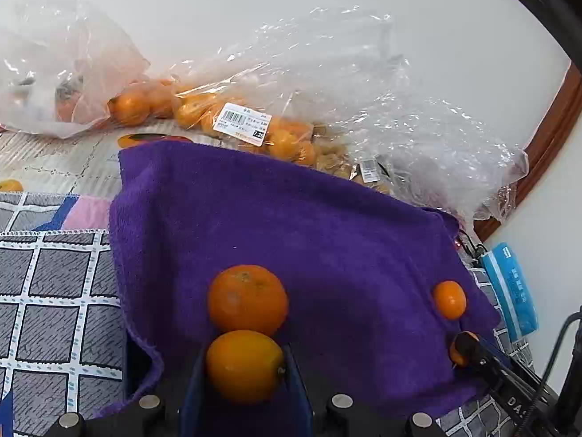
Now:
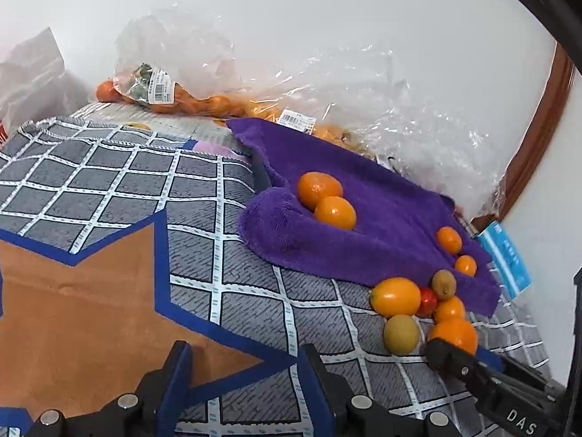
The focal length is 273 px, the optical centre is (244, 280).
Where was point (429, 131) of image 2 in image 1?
[435, 129]
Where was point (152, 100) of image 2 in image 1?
[35, 129]
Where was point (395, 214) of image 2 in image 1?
[380, 270]
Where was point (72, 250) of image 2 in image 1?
out of view
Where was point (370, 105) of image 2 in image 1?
[353, 90]
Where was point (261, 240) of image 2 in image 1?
out of view
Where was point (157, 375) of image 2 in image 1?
on the gripper
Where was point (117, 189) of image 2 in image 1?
out of view
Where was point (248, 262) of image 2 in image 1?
out of view
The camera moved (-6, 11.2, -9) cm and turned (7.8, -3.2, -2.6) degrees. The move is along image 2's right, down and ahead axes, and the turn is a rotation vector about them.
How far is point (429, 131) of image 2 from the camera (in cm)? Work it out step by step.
Match in image 1: (435, 129)
Lens distortion: too large to triangulate
Depth by eye ≈ 33.0 cm
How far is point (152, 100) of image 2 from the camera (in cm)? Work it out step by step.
Match in image 1: (35, 129)
Lens distortion: too large to triangulate
Depth by eye ≈ 28.9 cm
